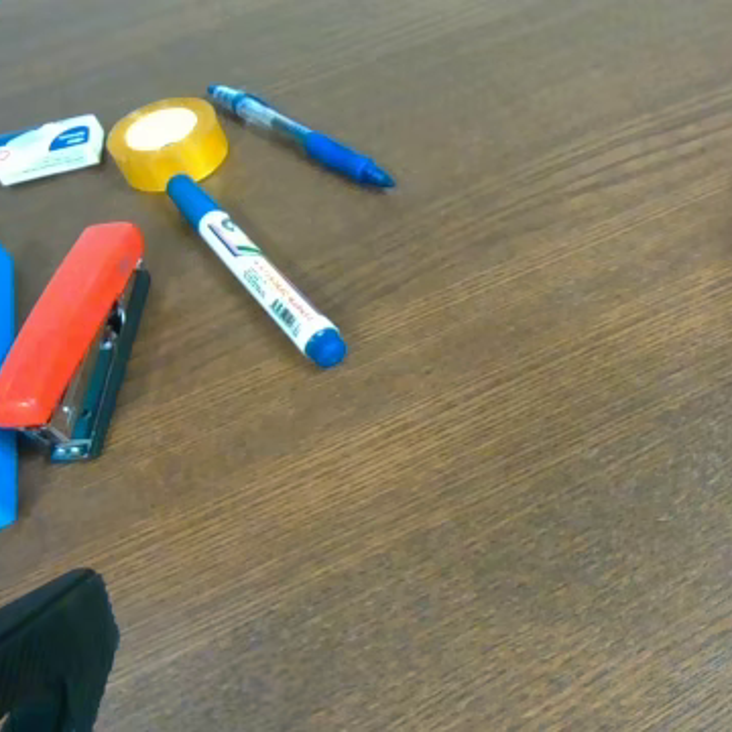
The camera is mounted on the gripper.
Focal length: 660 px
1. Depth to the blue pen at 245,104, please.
351 mm
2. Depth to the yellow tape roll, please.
320 mm
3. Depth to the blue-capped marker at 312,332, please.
249 mm
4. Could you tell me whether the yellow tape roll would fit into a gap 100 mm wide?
Yes
